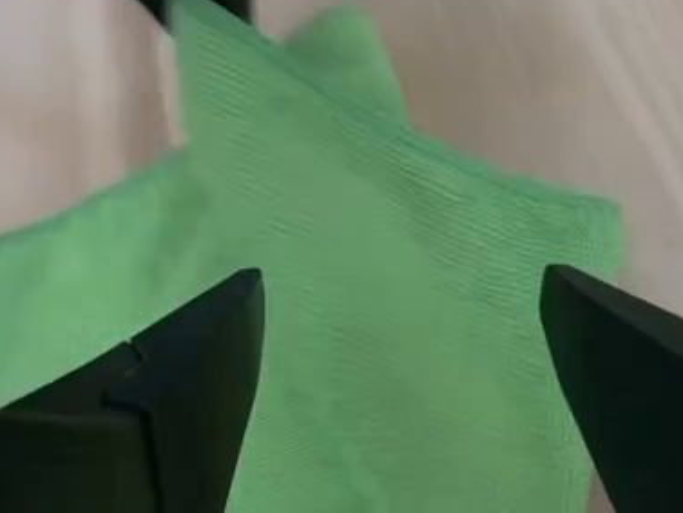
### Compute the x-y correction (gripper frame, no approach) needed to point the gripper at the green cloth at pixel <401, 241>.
The gripper should go 0.8 centimeters right and 2.7 centimeters down.

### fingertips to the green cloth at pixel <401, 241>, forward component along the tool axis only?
I'd say 7.8 centimeters.

